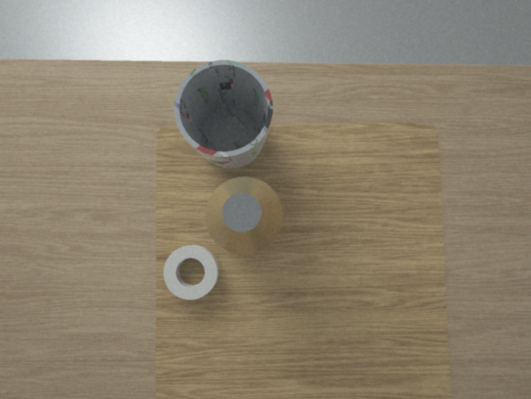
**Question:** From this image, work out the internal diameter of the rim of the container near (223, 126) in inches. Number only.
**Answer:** 3.2

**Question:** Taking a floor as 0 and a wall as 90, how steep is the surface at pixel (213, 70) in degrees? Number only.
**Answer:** 88

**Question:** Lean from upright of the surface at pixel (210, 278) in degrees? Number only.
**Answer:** 90

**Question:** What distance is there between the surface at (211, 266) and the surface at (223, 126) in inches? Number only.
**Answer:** 6.4

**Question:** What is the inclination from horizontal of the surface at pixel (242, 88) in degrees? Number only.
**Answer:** 87

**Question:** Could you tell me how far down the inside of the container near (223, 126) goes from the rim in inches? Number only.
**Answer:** 4.4

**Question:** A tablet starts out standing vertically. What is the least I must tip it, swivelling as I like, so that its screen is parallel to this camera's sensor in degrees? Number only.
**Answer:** 85

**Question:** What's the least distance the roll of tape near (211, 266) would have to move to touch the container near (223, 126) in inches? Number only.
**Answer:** 3.7

